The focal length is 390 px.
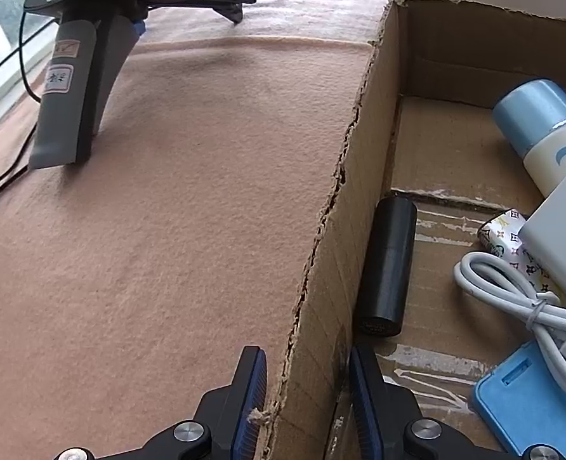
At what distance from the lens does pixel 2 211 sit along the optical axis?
213mm

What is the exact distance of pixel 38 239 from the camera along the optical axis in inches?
7.49

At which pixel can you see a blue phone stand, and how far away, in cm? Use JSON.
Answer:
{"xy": [552, 412], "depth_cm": 9.3}

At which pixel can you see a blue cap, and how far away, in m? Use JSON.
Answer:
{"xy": [540, 116], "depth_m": 0.138}

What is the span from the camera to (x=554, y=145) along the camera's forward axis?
0.130 m

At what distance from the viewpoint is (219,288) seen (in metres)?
0.155

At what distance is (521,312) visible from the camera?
0.106 m

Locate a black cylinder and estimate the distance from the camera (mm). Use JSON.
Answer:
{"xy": [384, 266], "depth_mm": 130}

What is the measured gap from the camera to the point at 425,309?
13.3cm

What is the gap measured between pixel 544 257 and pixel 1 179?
0.322 metres

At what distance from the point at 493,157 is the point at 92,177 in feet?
0.720

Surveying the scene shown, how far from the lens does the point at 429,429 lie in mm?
72

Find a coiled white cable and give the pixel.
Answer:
(539, 316)

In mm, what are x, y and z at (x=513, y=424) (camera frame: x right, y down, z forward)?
(71, 60, 95)

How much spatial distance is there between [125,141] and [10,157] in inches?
4.68

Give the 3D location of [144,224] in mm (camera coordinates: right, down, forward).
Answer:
(-67, -3, 182)

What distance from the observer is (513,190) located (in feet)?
0.514

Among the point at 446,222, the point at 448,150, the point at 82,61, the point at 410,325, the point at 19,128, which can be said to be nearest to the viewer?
the point at 410,325

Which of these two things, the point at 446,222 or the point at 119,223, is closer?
the point at 446,222

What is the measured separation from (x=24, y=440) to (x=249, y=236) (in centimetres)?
13.8

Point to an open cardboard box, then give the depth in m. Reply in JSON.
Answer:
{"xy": [318, 278], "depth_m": 0.084}

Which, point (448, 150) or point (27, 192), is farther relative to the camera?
point (27, 192)
